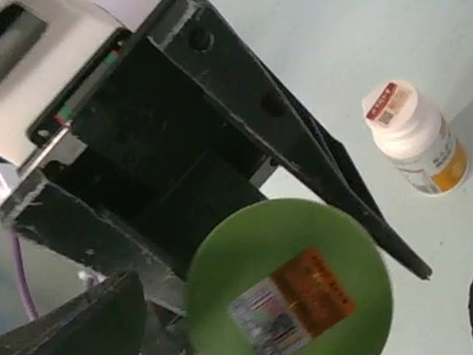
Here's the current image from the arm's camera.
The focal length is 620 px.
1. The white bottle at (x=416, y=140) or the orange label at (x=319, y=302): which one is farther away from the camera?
the white bottle
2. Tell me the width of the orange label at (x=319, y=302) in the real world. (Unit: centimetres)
1.3 centimetres
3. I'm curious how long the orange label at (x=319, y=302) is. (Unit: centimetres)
1.8 centimetres
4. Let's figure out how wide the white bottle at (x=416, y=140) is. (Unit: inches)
1.9 inches
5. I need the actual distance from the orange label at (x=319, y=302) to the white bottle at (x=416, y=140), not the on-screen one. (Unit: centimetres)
29.3 centimetres
